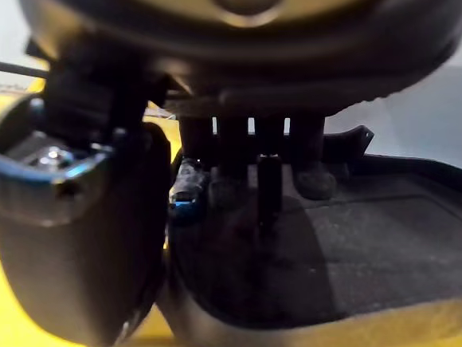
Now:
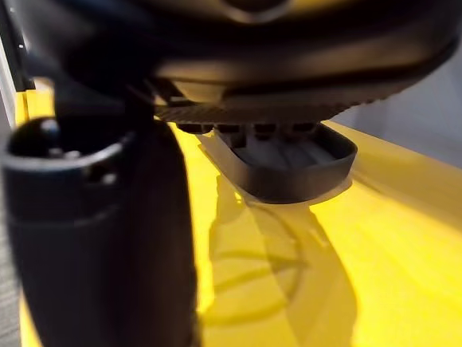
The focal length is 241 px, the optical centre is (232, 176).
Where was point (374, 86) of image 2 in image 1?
on the gripper
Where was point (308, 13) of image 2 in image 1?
on the gripper
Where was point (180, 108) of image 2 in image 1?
on the gripper
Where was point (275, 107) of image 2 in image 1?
on the gripper
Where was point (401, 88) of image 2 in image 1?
on the gripper
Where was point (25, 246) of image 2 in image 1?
on the gripper
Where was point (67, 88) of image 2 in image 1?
on the gripper
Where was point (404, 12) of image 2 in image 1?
on the gripper
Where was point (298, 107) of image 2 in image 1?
on the gripper
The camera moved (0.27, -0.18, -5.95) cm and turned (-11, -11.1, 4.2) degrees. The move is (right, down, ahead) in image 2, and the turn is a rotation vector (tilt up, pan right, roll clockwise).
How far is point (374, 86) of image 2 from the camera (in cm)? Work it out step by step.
In image 1: it moves with the camera, so can't triangulate
Depth by eye ~ 5.5 cm
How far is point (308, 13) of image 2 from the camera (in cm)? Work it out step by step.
In image 1: it moves with the camera, so can't triangulate
Depth by eye ~ 4.3 cm
